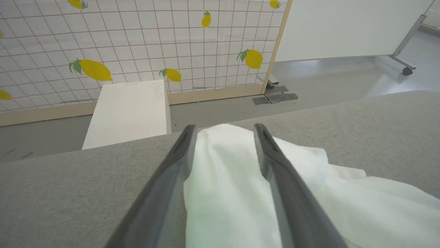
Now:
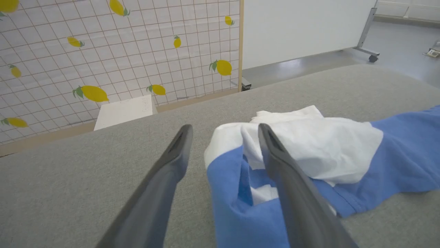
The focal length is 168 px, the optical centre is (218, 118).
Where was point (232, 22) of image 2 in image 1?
[278, 4]
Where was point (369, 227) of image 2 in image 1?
out of view
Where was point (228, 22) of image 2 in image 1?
[273, 3]
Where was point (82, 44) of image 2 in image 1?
[85, 5]
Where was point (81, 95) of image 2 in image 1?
[79, 71]
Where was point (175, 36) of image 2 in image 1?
[205, 12]
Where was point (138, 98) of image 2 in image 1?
[148, 82]
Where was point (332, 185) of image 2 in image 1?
out of view
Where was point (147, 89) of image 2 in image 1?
[161, 73]
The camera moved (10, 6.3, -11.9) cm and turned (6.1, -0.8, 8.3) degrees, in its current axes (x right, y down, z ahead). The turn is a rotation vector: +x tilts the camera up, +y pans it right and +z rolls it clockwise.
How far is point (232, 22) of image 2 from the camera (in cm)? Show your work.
Same point in image 1: (278, 4)
Lens distortion: small
Corrected for the turn = (278, 4) rotated by (-6.1, 0.8, -8.3) degrees = (262, 21)
Parallax in x = 262 - 232 = 30 px
Pixels from centre = 262 - 218 = 44 px
Depth = (focal length * move right - pixels from centre * move ahead) / parallax = (168 * 10 - 44 * (-11.9)) / 30 = (1680 - (-523.6)) / 30 = 2203.6 / 30 = 73.5 cm
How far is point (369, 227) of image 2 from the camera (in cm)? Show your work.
Same point in image 1: out of view, so can't triangulate
Depth by eye: about 16.1 cm
